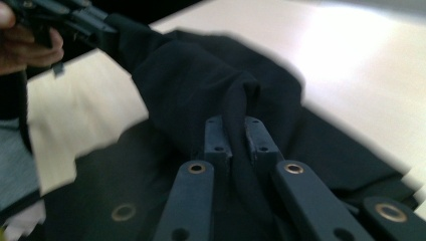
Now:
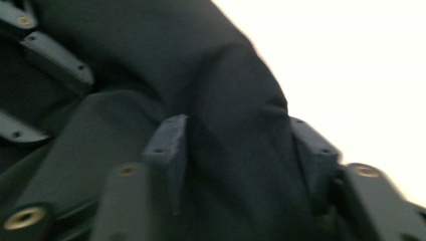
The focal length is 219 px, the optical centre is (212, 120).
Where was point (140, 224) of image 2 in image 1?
on the gripper
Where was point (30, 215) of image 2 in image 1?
on the gripper
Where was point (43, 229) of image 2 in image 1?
on the gripper
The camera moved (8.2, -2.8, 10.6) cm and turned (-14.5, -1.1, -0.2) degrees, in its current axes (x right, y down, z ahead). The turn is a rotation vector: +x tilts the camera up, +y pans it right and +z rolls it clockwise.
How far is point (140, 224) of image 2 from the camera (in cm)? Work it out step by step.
Same point in image 1: it moves with the camera, so can't triangulate
Depth ≈ 4.7 cm
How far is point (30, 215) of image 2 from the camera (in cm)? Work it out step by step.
Same point in image 1: it moves with the camera, so can't triangulate
Depth ≈ 5.6 cm
